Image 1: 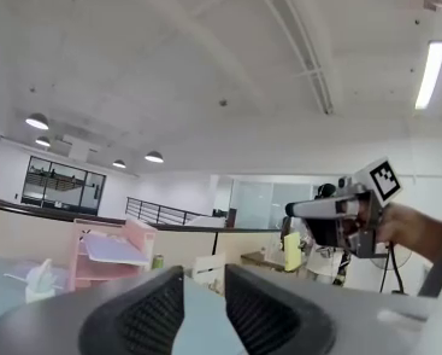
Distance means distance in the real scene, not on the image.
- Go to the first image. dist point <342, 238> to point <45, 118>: 4.6 meters
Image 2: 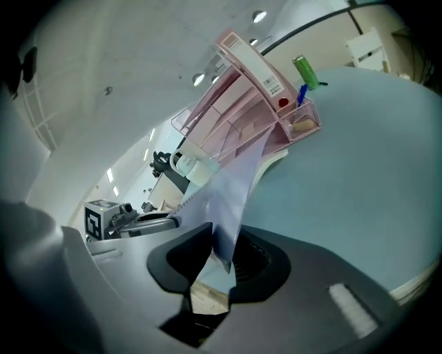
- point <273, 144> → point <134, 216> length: 0.4 meters
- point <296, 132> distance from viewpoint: 0.2 meters
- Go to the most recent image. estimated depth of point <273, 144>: 0.3 meters
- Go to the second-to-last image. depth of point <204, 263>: 1.3 meters
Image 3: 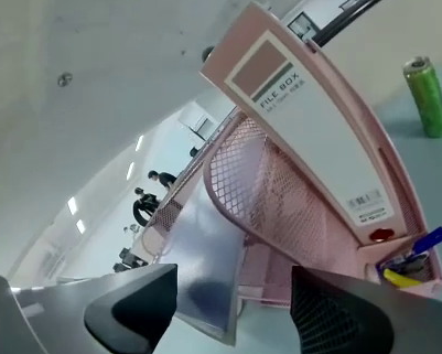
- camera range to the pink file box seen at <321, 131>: 0.1 meters
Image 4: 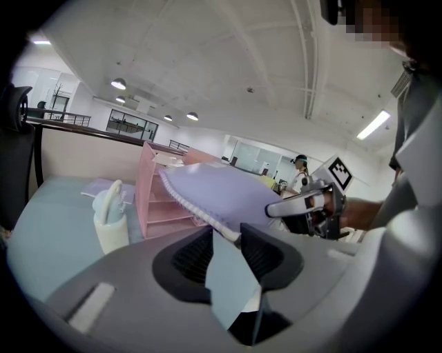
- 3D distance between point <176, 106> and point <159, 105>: 1.1 meters
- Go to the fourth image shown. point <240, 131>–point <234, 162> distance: 1.3 meters
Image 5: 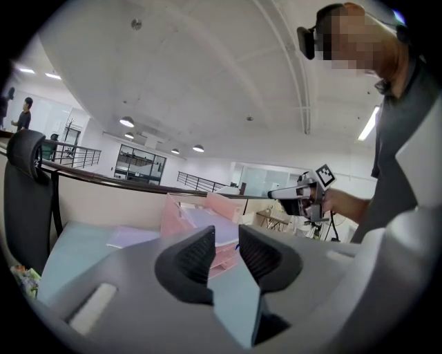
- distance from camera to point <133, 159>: 5.1 meters
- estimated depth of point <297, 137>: 3.2 meters
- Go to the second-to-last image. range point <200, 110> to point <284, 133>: 4.2 meters
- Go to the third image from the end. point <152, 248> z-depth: 1.6 meters
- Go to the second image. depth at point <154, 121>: 2.8 meters
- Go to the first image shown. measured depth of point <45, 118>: 2.6 meters
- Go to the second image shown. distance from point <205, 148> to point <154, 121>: 3.6 meters
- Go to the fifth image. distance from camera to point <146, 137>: 5.1 meters
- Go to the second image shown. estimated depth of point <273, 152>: 0.3 meters
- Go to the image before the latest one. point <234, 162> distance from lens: 4.2 meters
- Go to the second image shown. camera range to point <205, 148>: 0.3 meters
